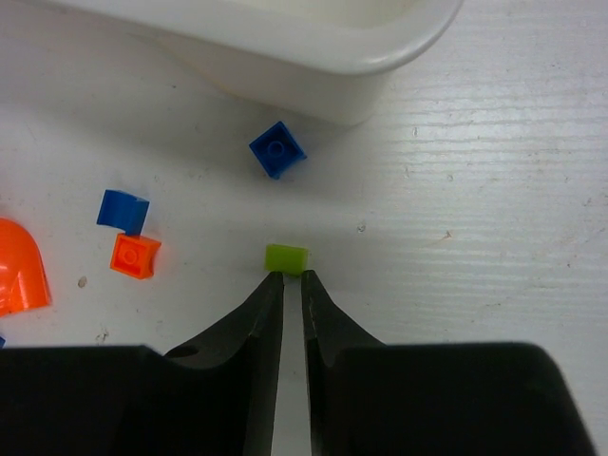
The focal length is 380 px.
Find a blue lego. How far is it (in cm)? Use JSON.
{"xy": [277, 151], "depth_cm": 14.5}
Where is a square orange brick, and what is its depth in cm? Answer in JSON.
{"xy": [134, 254], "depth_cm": 15.8}
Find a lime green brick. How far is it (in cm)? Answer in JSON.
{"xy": [283, 258], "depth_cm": 15.3}
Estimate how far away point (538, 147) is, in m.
0.14
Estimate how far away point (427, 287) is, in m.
0.15
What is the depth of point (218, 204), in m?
0.16
